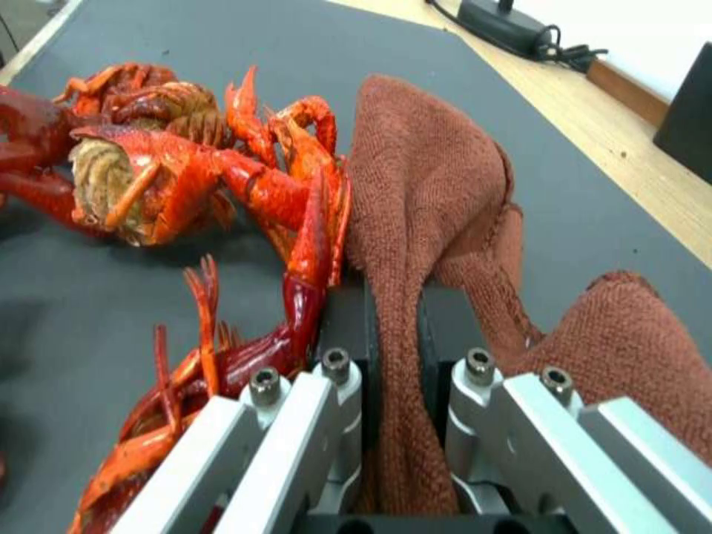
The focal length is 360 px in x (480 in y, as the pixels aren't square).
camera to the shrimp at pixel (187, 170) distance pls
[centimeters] Close to 12.6 centimeters.
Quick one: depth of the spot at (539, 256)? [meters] 0.203 meters from the camera.
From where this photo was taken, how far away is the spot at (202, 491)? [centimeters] Roughly 6.4 centimeters.
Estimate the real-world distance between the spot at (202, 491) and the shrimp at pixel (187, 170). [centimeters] Around 9.0 centimeters, point to point.
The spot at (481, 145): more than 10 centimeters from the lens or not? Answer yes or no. yes
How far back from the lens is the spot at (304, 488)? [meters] Close to 0.066 meters.
